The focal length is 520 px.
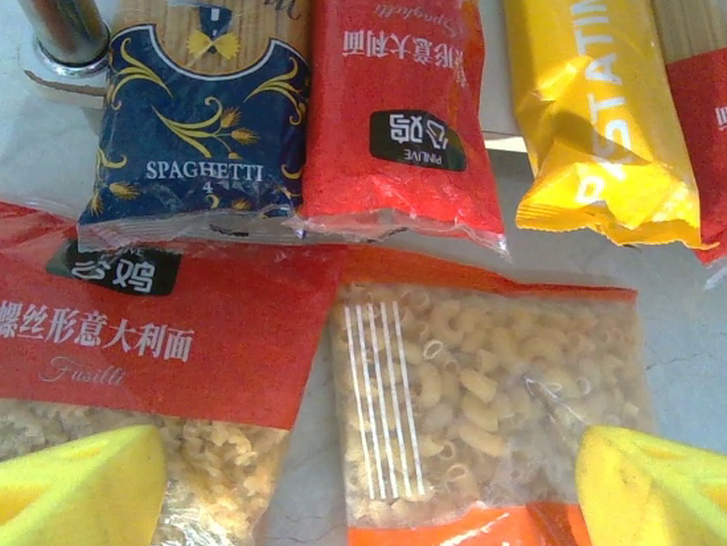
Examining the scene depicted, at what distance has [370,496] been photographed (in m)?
0.224

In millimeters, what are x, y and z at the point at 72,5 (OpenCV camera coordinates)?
(-101, -93, 176)

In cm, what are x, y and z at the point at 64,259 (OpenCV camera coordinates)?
(-12.1, -0.5, 20.9)

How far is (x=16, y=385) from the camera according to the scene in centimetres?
19.1

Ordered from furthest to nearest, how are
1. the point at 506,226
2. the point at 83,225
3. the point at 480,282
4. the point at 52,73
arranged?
the point at 506,226 > the point at 480,282 > the point at 52,73 > the point at 83,225

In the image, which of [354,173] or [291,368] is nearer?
[354,173]

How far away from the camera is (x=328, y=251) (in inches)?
9.80

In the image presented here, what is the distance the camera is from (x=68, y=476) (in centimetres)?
7.1

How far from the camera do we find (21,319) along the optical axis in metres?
0.196

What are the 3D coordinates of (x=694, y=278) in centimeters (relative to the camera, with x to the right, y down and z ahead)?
(21.9, 0.4, 33.9)

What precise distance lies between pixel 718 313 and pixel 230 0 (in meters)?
0.343

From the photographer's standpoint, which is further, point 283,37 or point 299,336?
point 299,336

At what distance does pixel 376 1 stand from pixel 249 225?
3.97 inches

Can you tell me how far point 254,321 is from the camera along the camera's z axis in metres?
0.219

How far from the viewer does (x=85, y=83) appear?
0.203 metres

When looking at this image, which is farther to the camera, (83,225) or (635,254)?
(635,254)

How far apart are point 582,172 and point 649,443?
0.154m

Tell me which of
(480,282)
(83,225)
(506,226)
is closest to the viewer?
(83,225)

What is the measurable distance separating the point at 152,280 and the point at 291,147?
0.270ft

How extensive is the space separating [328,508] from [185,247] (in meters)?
0.141

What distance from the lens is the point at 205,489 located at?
0.665ft

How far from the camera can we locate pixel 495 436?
0.223 meters

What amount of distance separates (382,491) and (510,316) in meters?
0.100
